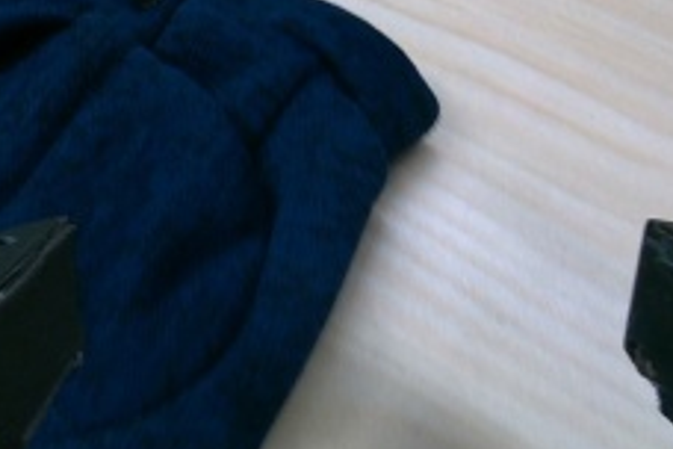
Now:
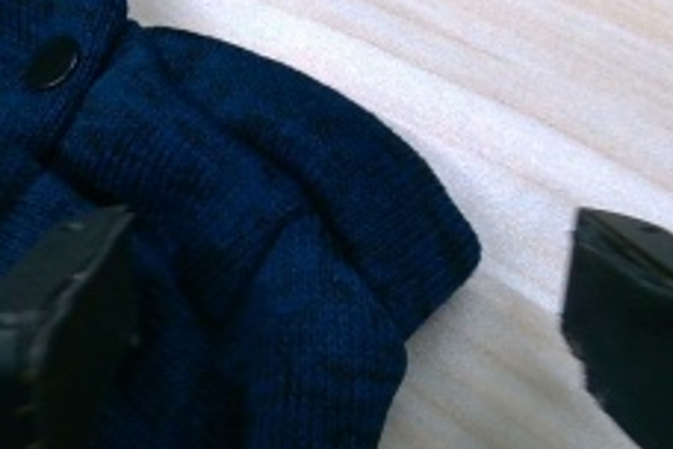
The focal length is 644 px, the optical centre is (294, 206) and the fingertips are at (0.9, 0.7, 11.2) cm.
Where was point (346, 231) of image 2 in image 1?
[349, 80]
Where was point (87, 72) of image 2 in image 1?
out of view
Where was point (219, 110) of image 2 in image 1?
[267, 16]
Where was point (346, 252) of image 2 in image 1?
[350, 91]
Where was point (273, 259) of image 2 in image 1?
[300, 95]
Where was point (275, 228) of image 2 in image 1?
[303, 77]
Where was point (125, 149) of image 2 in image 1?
[201, 38]
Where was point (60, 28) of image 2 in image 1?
out of view
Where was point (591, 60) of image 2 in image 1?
[525, 9]
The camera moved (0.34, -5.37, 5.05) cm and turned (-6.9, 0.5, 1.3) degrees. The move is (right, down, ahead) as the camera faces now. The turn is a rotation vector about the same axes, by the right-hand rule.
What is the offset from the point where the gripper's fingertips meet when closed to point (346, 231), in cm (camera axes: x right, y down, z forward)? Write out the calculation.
In image 1: (349, 80)
Lens distortion: small
Without the rotation = (349, 80) rotated by (6.9, -0.5, -1.3) degrees = (341, -4)
Shift in y = -4 - 231 = -235 px
Pixels from centre = -4 - 206 = -210 px
Depth = (focal length * move down - pixels from centre * move ahead) / shift = (644 * (-5.37) - (-210) * 5.05) / (-235) = (-3458.28 - (-1060.5)) / (-235) = -2397.78 / (-235) = 10.2 cm
Right of the camera = (x - centre x) * depth / focal length = (346 - 294) * 10.2 / 644 = 0.8 cm
Down from the camera = (y - centre y) * depth / focal length = (231 - 206) * 10.2 / 644 = 0.4 cm
From the fingertips = (right, down, depth) - fingertips = (0.8, 0.4, 10.2) - (0.9, 0.7, 11.2) = (-0.1, -0.3, -1.0) cm
Between the fingers? yes
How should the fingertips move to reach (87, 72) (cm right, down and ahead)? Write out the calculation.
In image 1: out of view, so can't triangulate
Estimated depth ~ 12.1 cm
Right of the camera = (x - centre x) * depth / focal length = (87 - 294) * 12.1 / 644 = -3.9 cm
Down from the camera = (y - centre y) * depth / focal length = (72 - 206) * 12.1 / 644 = -2.5 cm
From the fingertips = (right, down, depth) - fingertips = (-3.9, -2.5, 12.1) - (0.9, 0.7, 11.2) = (-4.8, -3.2, 0.9) cm
Between the fingers? no
